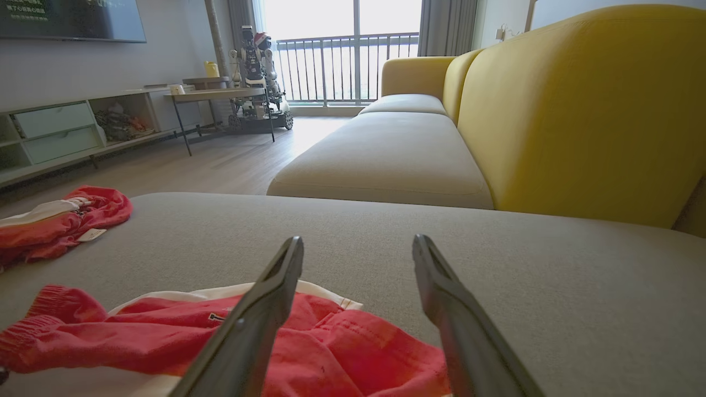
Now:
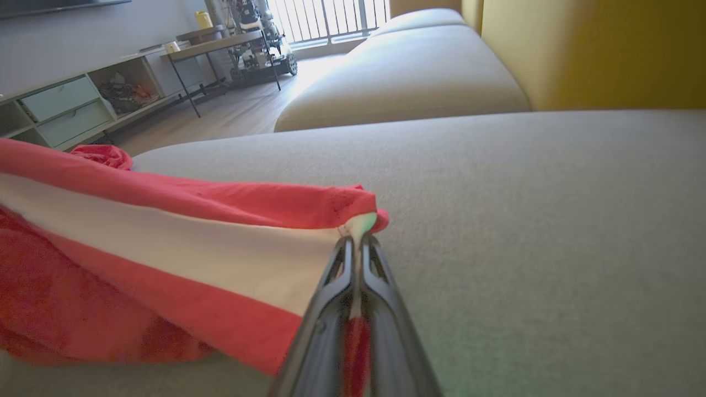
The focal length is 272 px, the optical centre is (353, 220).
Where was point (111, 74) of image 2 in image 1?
[111, 103]
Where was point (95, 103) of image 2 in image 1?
[88, 128]
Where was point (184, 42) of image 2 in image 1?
[189, 85]
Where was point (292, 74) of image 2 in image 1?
[287, 128]
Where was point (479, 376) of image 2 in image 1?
out of view
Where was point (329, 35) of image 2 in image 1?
[325, 99]
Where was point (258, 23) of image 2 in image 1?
[262, 81]
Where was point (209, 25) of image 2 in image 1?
[216, 75]
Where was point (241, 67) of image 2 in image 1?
[240, 115]
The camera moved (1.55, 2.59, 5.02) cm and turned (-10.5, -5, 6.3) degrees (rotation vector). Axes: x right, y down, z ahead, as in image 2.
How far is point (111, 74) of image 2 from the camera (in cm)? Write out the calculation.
Same point in image 1: (111, 103)
Lens distortion: too large to triangulate
Depth ≈ 208.7 cm
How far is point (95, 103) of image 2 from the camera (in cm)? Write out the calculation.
Same point in image 1: (88, 128)
Lens distortion: too large to triangulate
Depth ≈ 177.8 cm
